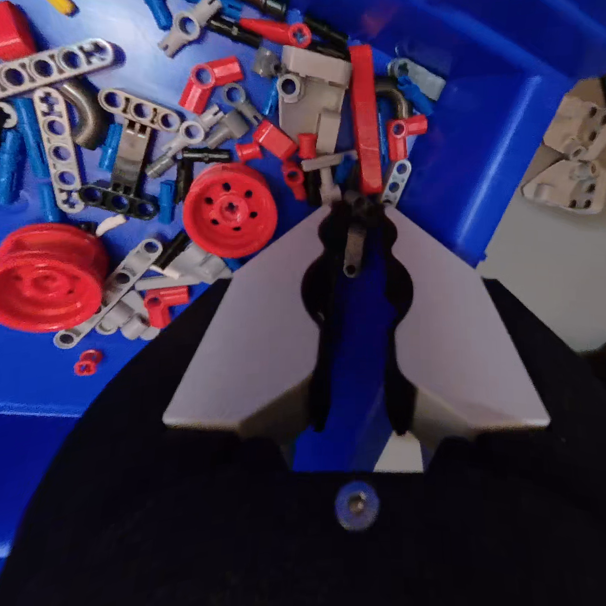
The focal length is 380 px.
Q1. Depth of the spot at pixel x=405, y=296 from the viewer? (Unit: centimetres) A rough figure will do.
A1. About 10 cm.

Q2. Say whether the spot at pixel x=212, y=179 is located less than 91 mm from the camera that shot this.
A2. Nope.

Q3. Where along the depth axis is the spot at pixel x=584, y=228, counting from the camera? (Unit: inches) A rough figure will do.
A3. About 7 in.

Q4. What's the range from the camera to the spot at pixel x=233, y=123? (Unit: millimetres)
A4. About 125 mm.

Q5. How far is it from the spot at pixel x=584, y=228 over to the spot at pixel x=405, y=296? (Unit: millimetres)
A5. About 158 mm.

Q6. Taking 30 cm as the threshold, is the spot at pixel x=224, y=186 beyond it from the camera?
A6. Nope.

